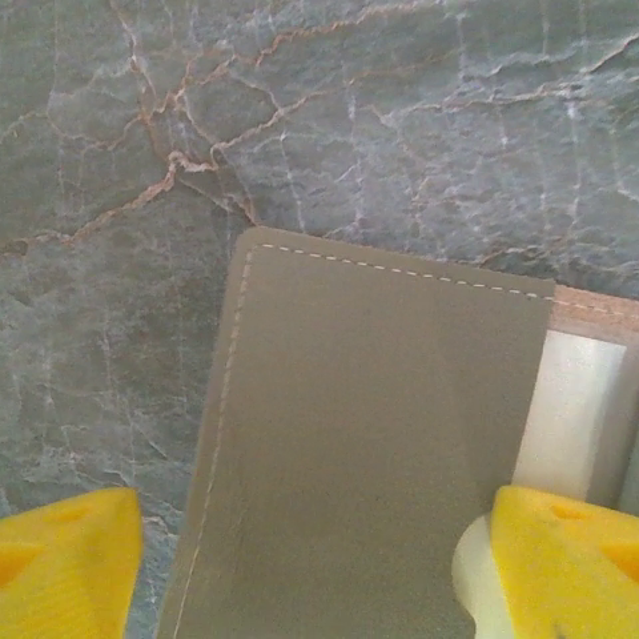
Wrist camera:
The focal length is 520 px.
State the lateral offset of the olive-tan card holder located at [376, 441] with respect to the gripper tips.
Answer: 0.010 m to the right
